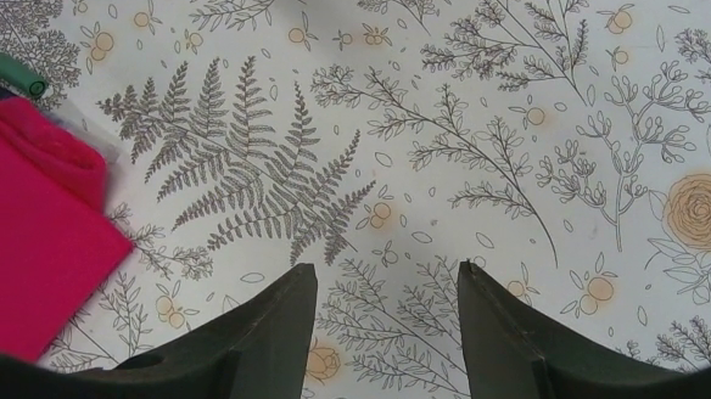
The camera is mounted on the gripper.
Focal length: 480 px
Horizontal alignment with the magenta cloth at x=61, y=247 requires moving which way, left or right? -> Left
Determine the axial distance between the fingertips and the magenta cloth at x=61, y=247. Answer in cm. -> 6.0 centimeters
